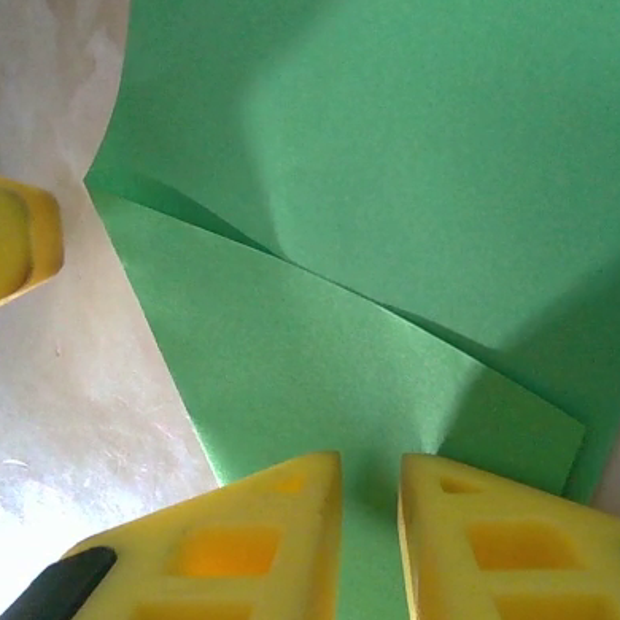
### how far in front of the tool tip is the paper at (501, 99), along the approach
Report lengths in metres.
roughly 0.01 m

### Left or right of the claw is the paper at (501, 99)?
right

